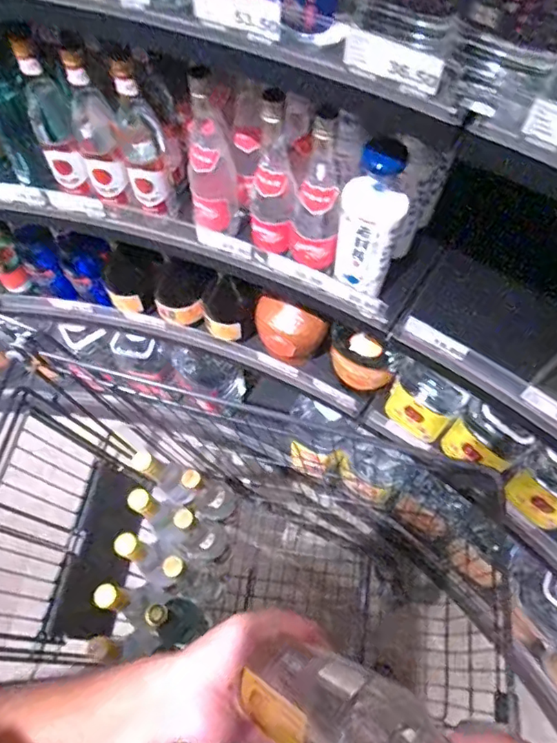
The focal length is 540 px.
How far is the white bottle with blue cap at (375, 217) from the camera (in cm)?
68.6
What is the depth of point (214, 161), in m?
0.698
